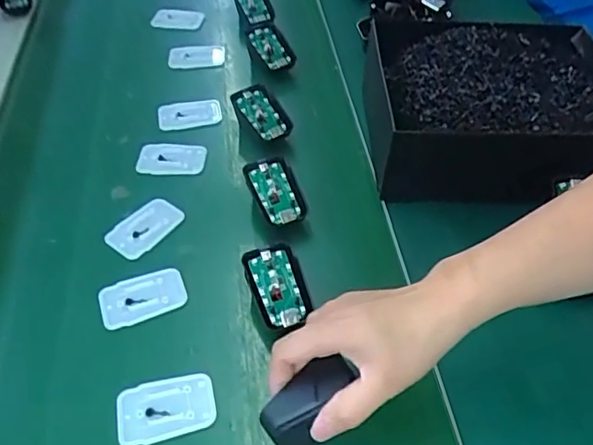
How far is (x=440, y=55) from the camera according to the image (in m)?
0.55

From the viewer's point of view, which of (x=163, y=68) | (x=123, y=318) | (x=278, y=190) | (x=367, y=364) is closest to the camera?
(x=367, y=364)

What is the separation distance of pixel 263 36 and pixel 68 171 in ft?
0.92

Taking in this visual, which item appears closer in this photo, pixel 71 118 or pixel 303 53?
pixel 71 118

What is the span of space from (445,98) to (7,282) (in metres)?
0.47

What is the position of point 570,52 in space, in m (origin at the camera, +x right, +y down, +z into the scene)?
(0.287, -0.179, 0.585)

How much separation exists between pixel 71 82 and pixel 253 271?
357 millimetres

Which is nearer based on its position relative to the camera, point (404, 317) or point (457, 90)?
point (404, 317)

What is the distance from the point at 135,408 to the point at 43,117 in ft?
1.17

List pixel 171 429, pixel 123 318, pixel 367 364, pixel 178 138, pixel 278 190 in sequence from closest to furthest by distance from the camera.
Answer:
pixel 367 364
pixel 171 429
pixel 123 318
pixel 278 190
pixel 178 138

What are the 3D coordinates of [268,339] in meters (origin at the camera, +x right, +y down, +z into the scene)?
(-0.022, 0.091, 0.434)

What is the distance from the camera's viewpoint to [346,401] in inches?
13.07

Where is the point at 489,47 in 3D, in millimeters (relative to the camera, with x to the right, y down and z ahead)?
(200, -181, 576)

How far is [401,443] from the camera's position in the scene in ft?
1.28

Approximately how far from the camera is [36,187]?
23.52 inches

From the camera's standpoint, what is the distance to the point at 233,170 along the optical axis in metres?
0.58

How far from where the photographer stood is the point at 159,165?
1.887 feet

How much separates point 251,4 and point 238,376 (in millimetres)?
524

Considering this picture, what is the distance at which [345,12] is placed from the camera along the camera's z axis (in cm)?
89.6

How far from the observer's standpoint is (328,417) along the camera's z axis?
335 millimetres

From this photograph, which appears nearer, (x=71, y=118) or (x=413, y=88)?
(x=413, y=88)

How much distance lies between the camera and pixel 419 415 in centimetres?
39.5

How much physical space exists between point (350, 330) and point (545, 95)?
1.144 feet
